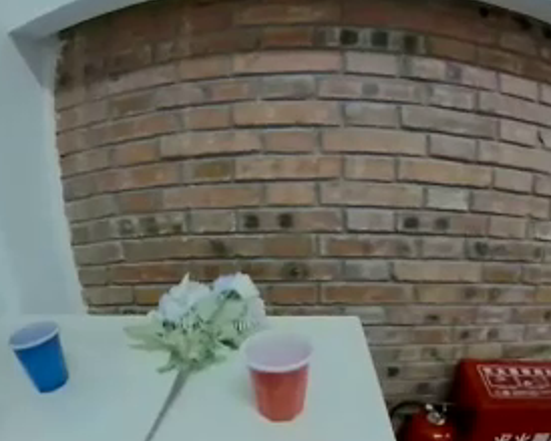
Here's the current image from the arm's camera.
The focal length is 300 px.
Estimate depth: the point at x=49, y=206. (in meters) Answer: 0.739 m.
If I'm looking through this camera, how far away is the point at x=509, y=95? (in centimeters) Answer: 62.1 cm.
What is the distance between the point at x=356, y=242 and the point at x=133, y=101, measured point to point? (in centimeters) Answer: 62.8 cm.
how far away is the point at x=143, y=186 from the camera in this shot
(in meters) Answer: 0.741 m.
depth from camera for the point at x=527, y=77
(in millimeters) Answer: 608 mm.
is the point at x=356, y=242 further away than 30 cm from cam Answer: Yes.
